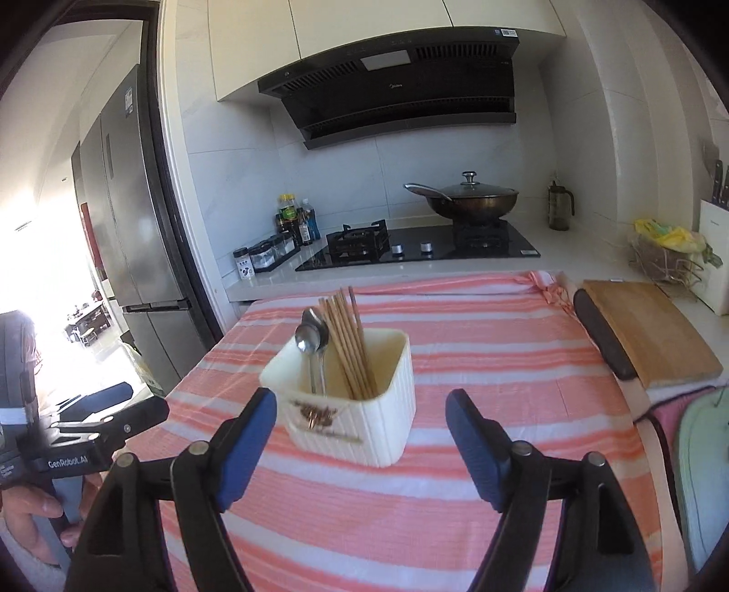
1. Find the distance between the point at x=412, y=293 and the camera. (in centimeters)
Approx. 67.9 cm.
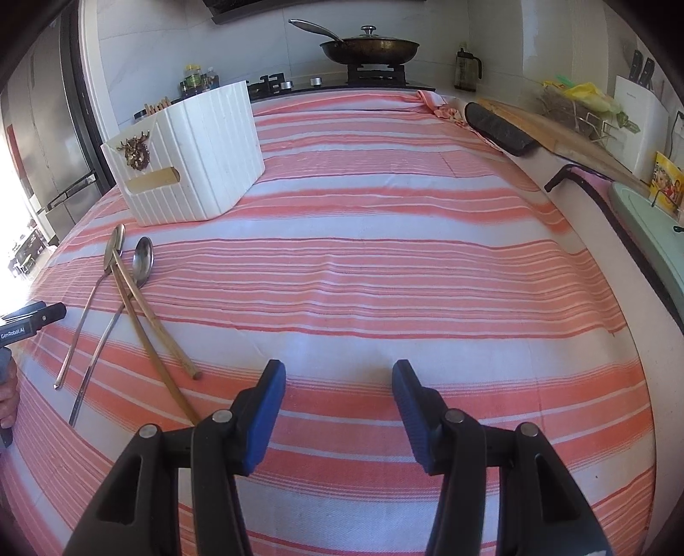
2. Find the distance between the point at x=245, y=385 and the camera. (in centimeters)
Approx. 12.6 cm.
